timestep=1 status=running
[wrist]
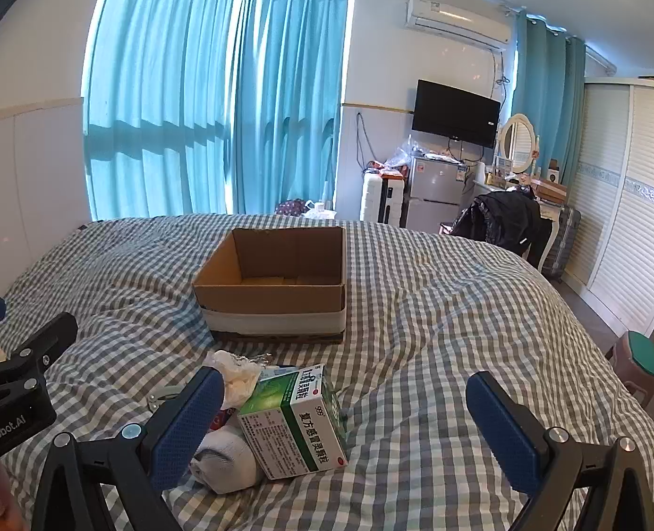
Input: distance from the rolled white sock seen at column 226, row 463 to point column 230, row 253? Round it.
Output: 40 centimeters
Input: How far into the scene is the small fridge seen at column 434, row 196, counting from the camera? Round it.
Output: 198 centimeters
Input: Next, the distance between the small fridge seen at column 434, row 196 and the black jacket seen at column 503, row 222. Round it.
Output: 81 centimeters
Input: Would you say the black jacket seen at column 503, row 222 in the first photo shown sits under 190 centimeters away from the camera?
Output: Yes
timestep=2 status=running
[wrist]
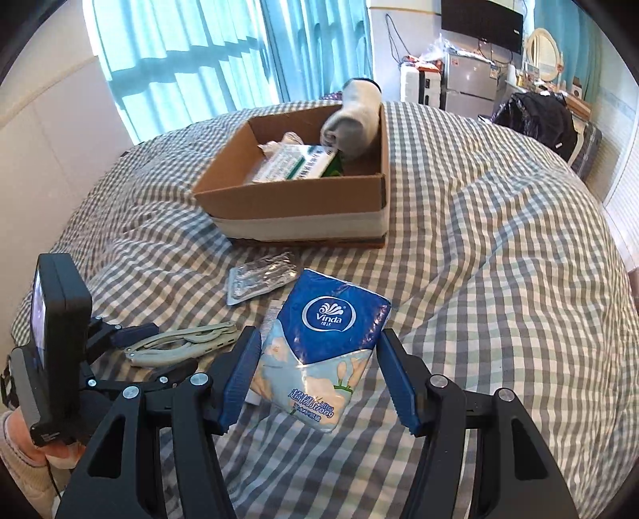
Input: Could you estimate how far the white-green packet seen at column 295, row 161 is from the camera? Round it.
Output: 26 centimeters
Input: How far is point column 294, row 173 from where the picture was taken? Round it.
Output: 25 centimeters
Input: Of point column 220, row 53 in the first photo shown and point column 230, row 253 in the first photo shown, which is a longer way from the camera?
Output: Point column 220, row 53 in the first photo shown
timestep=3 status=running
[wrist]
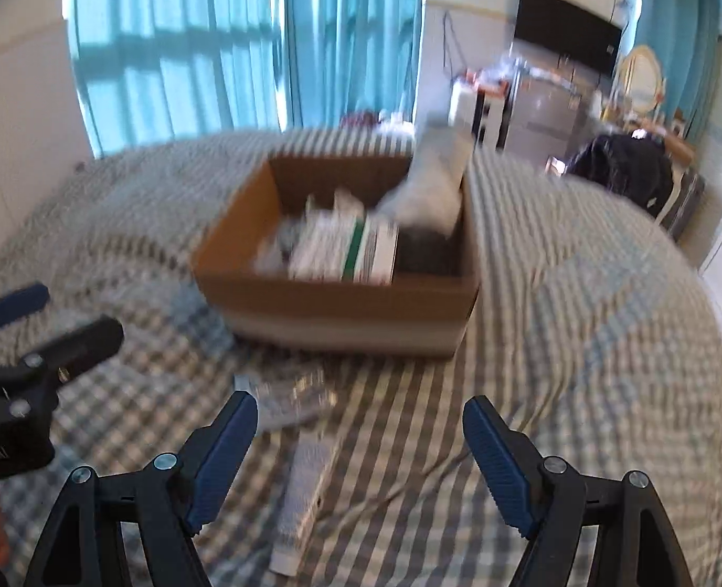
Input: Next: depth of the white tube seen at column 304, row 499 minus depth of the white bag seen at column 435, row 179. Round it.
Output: -8 centimeters
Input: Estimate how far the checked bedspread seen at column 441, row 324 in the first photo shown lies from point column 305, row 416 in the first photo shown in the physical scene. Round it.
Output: 31 centimeters
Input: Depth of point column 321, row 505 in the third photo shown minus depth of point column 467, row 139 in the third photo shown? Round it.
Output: -7 centimeters
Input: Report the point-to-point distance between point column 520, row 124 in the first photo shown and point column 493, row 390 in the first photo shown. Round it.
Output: 270 centimeters
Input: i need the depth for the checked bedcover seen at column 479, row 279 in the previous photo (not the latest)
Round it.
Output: 22 centimeters
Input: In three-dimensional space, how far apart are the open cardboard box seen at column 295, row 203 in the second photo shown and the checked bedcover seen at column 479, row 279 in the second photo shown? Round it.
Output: 21 centimeters
